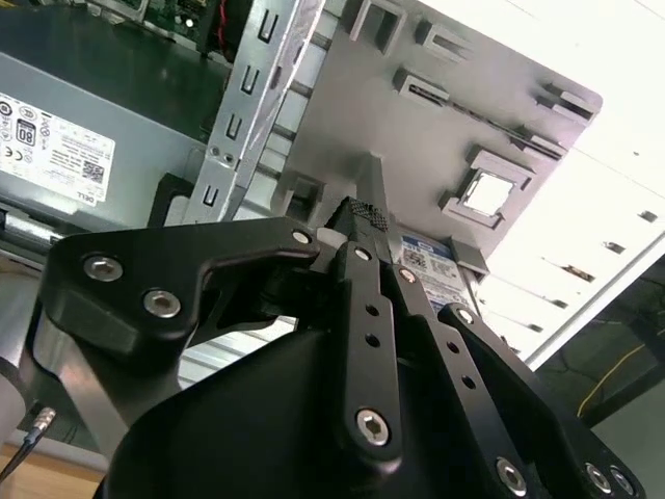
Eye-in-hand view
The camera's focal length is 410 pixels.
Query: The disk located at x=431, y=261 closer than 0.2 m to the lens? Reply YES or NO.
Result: NO
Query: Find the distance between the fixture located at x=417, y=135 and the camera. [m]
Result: approx. 0.346 m
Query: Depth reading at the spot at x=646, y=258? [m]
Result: approx. 0.407 m
